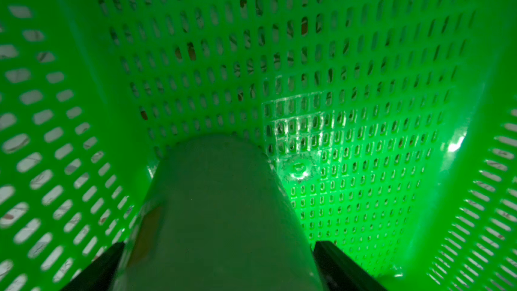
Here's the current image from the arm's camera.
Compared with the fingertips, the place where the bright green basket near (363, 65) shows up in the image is higher.
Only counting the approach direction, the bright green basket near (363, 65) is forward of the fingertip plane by 0.046 m.
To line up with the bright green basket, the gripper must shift right.
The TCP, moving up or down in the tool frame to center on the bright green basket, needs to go 0.072 m up.
